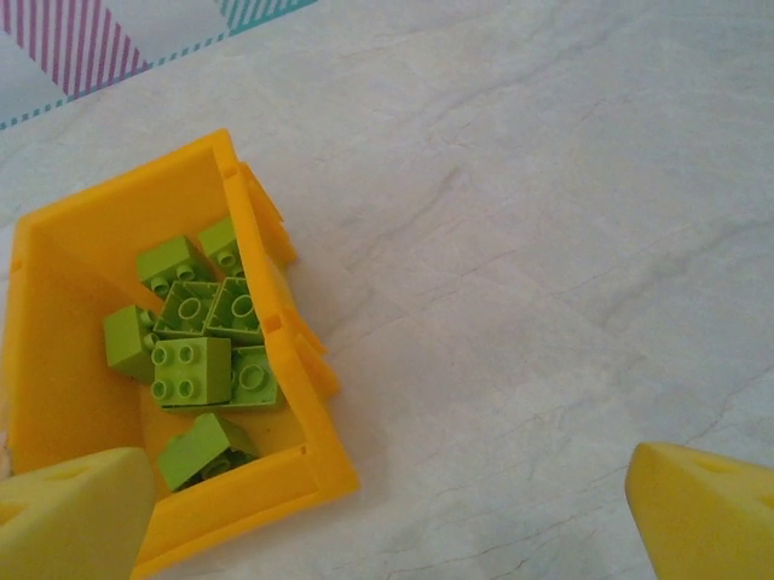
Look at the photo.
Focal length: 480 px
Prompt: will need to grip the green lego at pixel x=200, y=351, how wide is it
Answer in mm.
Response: 36

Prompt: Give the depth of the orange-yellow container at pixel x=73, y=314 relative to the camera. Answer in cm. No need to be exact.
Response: 24

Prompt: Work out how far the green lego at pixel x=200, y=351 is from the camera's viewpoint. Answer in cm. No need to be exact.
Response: 23

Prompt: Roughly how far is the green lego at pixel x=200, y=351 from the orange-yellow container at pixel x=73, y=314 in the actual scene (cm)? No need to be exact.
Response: 7

